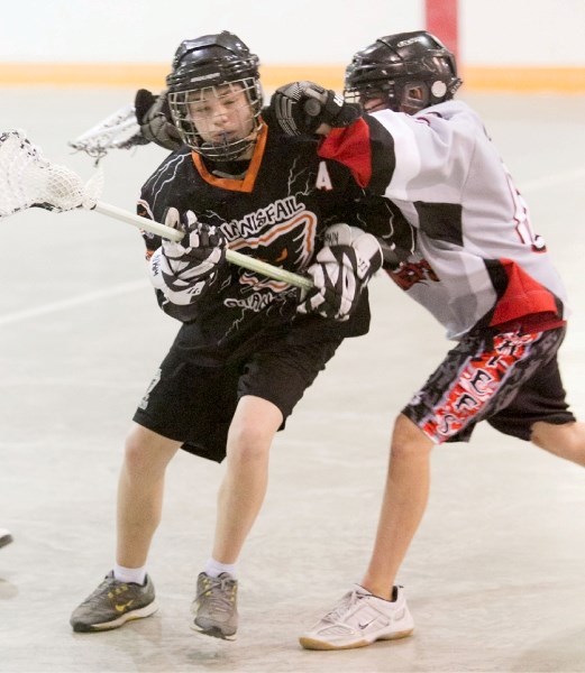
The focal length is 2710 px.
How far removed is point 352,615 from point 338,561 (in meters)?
0.78

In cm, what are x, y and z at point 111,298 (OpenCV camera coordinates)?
(-79, -16, 1180)

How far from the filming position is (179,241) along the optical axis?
565 cm

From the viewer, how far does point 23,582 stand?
260 inches

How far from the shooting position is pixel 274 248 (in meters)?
6.04

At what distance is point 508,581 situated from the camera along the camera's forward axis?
21.3 feet

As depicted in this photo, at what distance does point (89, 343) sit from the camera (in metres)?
10.5

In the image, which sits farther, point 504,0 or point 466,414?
point 504,0

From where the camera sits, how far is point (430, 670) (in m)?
5.65

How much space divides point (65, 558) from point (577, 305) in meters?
4.68

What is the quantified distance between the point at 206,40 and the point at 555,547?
173cm

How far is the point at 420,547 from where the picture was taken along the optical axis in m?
6.92

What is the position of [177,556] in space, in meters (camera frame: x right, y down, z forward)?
(-0.29, 0.56, 6.90)

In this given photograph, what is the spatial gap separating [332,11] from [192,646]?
17.6 metres

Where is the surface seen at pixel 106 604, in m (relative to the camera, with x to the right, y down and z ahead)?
(-0.43, 0.61, 6.20)

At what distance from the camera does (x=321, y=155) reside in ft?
18.8

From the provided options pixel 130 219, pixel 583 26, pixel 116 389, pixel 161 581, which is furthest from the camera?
pixel 583 26

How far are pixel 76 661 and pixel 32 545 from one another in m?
1.25

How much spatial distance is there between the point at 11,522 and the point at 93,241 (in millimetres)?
6844

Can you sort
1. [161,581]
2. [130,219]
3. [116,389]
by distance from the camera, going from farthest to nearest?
[116,389] > [161,581] > [130,219]

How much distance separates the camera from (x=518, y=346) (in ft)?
19.8

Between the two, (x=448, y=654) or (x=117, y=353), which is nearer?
(x=448, y=654)

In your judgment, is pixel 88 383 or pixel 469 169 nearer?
pixel 469 169
